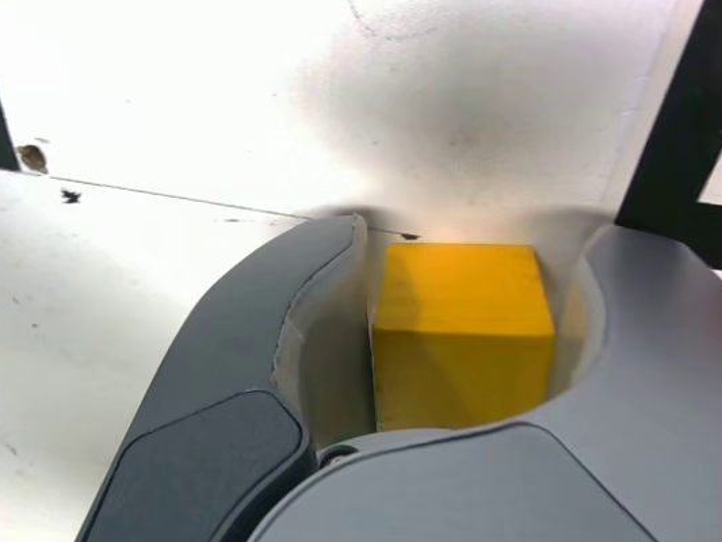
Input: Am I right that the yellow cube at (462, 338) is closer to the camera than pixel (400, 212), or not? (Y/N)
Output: Y.
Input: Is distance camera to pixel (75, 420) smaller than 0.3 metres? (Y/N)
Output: Y.
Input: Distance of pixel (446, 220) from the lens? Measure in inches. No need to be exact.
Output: Approximately 6 inches.
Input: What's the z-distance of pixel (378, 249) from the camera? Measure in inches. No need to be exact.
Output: Pixel (378, 249) sits about 6 inches away.
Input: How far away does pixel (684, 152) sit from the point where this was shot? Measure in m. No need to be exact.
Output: It's roughly 0.13 metres from the lens.
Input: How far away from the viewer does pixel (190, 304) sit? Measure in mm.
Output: That's 173 millimetres.
